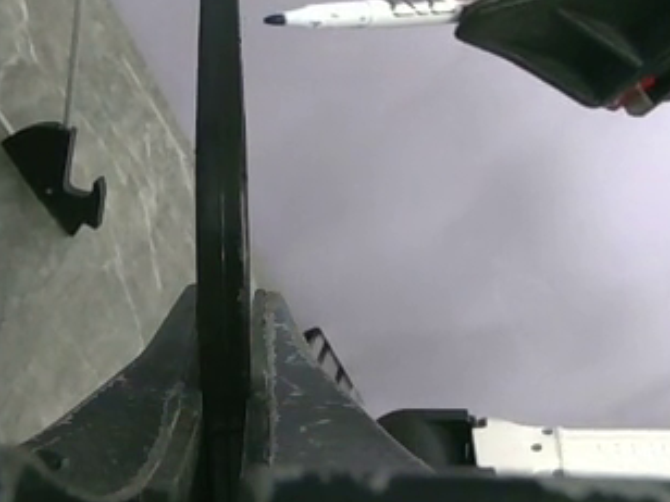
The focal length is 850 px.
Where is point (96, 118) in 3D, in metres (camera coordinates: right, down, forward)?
(-0.176, -0.098, 0.614)

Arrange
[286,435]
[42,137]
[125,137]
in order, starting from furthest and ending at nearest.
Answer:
1. [125,137]
2. [42,137]
3. [286,435]

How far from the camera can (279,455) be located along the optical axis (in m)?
0.08

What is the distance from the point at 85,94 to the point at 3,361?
26.5cm

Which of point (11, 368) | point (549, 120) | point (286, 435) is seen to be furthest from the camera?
point (549, 120)

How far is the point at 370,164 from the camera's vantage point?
30.92 inches

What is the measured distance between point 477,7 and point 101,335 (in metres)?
0.32

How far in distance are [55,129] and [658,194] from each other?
525mm

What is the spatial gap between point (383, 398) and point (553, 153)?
0.949 ft

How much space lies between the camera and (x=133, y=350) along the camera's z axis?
0.53 metres

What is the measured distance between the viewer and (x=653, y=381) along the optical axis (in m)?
0.82

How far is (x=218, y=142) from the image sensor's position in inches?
4.00

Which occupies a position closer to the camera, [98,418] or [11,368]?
[98,418]

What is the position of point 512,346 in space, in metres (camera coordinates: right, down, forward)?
(0.166, 0.089, 0.822)

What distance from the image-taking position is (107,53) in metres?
0.68

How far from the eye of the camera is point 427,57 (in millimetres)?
750

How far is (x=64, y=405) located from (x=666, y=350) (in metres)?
0.57

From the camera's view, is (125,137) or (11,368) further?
(125,137)

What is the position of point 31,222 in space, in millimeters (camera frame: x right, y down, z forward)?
(-177, -16, 485)

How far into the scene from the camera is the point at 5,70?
0.53 meters

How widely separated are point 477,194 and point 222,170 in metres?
0.70

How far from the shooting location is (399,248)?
80.7 cm

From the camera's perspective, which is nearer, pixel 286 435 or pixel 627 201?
pixel 286 435
